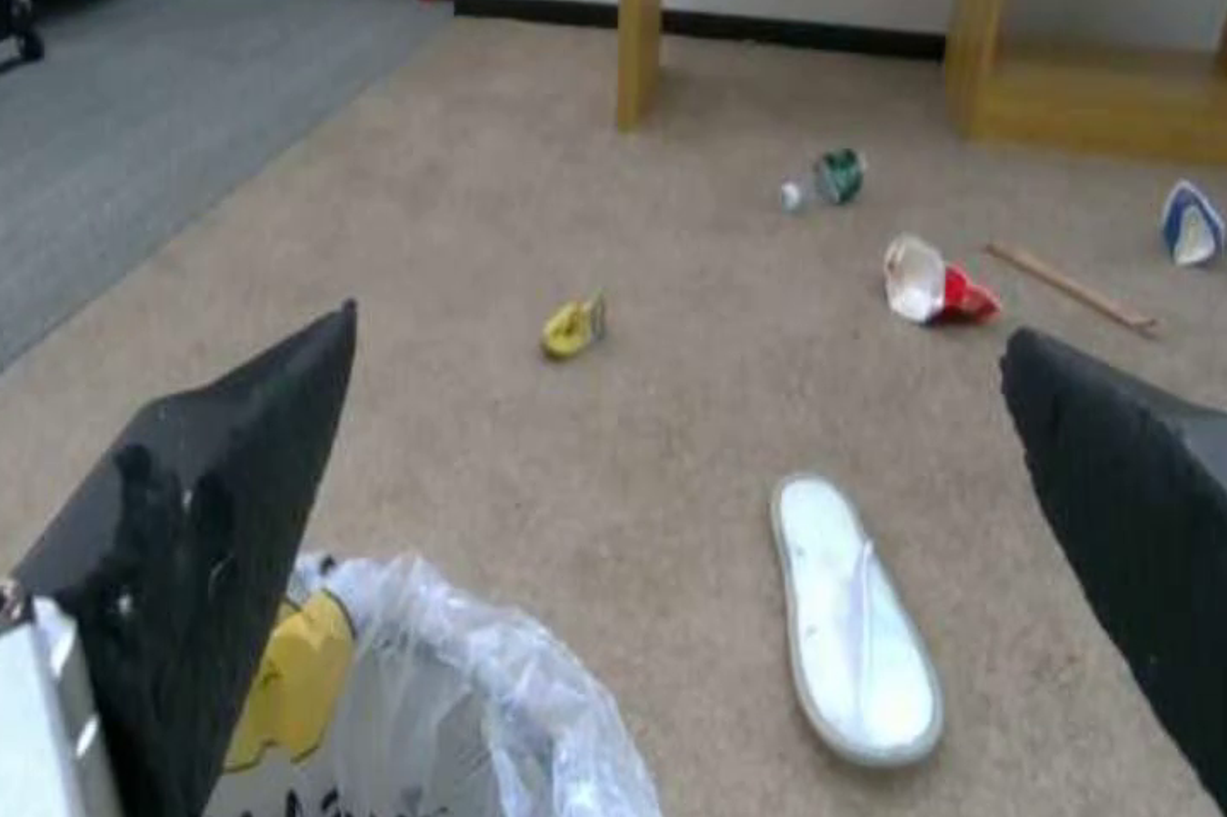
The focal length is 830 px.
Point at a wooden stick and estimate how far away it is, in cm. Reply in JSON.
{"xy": [1019, 256], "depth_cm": 120.6}
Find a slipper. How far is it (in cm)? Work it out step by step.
Pixel: (866, 679)
Edges: (773, 494), (906, 764)
Span in pixels = sqrt((906 - 773)**2 + (764 - 494)**2) = 301 px
Real span ~ 23.8 cm
Distance = focal length * real span / span in pixels = 830 * 23.8 / 301 = 65.6 cm
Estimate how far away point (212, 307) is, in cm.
106.9
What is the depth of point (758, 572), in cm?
75.2
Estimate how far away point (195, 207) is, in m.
1.299
